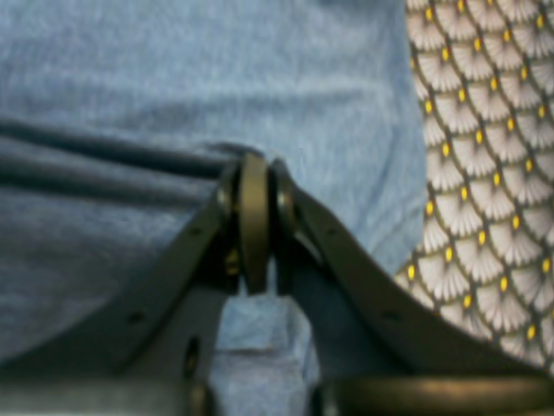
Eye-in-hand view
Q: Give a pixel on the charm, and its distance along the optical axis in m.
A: Charm not found
Q: Locate the T-shirt and estimate the distance from the camera (m).
A: 98,75, 0.16m
